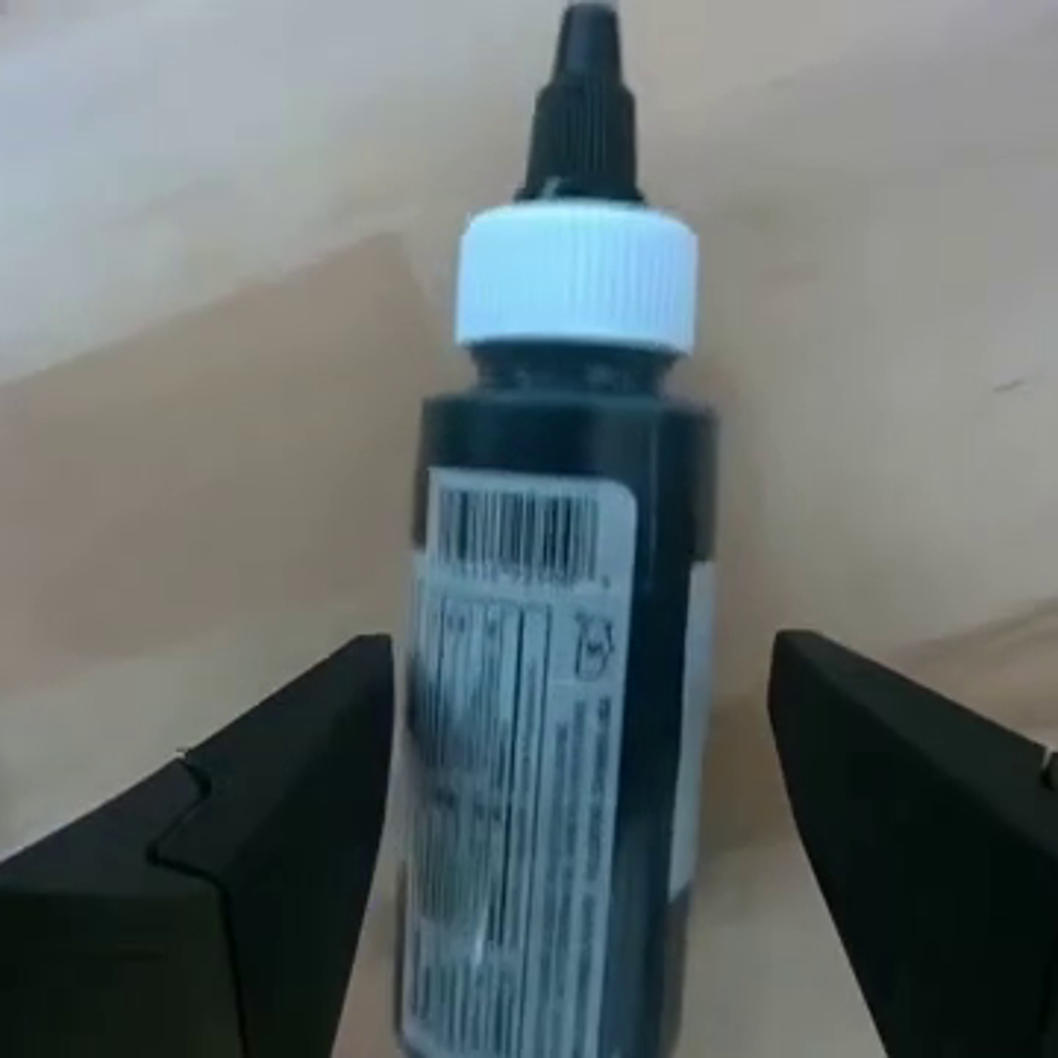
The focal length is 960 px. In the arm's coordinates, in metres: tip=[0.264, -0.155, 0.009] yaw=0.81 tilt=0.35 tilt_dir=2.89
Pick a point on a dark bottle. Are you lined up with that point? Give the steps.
Dark bottle: pixel (562, 706)
Going straight down, the gripper lands at: (604, 691)
Error right in the image: about -0.003 m
Error up in the image: about 0.001 m
Image right, in the arm's axes = (cos(yaw), sin(yaw)) = (cos(0.81), sin(0.81)) = (0.689, 0.724)
Image up, in the arm's axes = (-sin(yaw), cos(yaw)) = (-0.724, 0.689)
Move = error right * image right + error up * image up = -0.003 * (0.689, 0.724) + 0.001 * (-0.724, 0.689) = (-0.003, -0.001) m
Target = tip + move = (0.264, -0.155) + (-0.003, -0.001) = (0.261, -0.156) m
Distance to move = sqrt((-0.003)^2 + (-0.001)^2) = 0.003 m
Lined up (within 0.02 m)? 0.003 < 0.02, so yes
